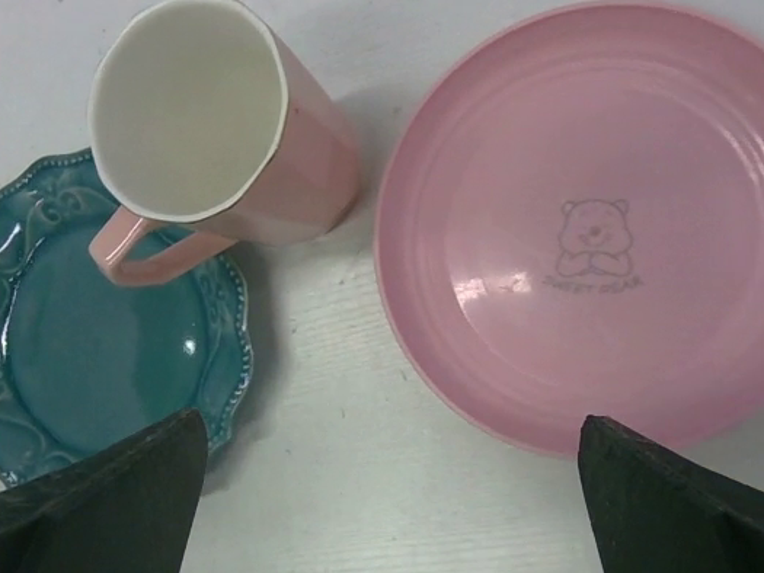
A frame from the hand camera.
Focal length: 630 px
Which side of the image has the mug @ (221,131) in it, left or right?
A) right
B) left
B
To drag the mug toward the centre of the photo, which way should it be pulled, right or left?
A) right
B) left
A
